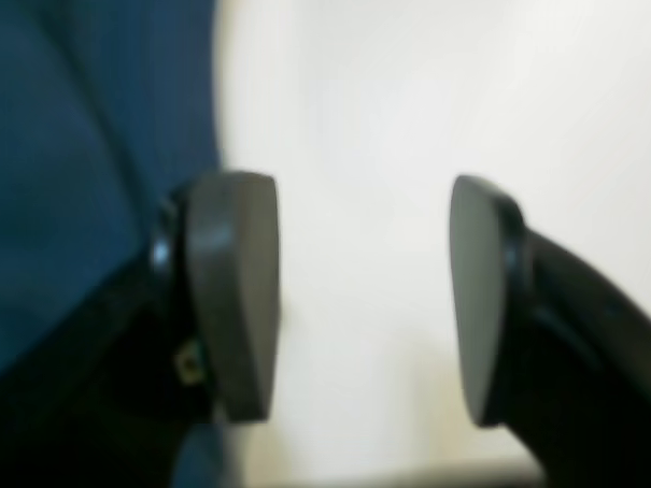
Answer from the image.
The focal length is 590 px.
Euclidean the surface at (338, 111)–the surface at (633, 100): 121 millimeters
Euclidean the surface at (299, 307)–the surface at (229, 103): 66 millimeters
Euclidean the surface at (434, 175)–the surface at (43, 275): 122 millimeters
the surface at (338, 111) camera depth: 186 millimeters
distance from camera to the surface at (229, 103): 176 millimeters
